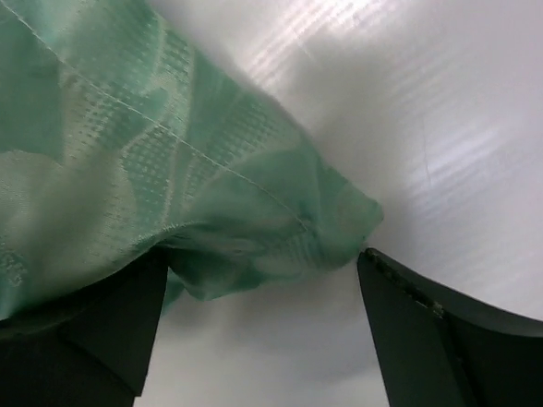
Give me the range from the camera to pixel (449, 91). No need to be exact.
121 mm
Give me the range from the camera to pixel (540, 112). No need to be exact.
120 mm
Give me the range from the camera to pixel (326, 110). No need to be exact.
129 mm
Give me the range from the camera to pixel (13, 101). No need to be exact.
105 mm
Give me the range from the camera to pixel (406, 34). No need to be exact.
117 mm
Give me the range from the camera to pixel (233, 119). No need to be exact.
116 mm
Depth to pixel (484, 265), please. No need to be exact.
140 mm
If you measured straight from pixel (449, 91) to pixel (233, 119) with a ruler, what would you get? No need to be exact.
73 mm
